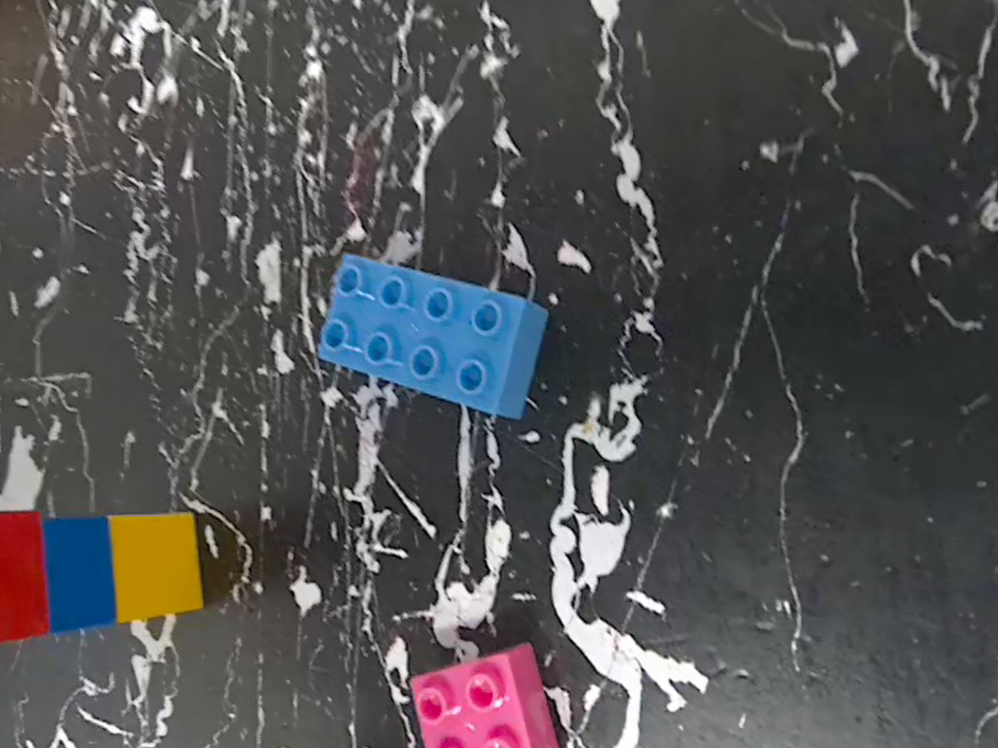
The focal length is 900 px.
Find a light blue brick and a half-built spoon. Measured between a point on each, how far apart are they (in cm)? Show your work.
Light blue brick: pixel (429, 334), depth: about 26.1 cm
Half-built spoon: pixel (27, 584), depth: about 23.9 cm
Difference across the image: about 12.4 cm
Depth difference = 26.1 - 23.9 = 2.2 cm
Distance = sqrt(difference across the image^2 + depth difference^2) = sqrt(12.4^2 + 2.2^2) = 12.6 cm
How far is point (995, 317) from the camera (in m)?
0.214
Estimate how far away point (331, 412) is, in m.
0.298
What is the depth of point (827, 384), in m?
0.230
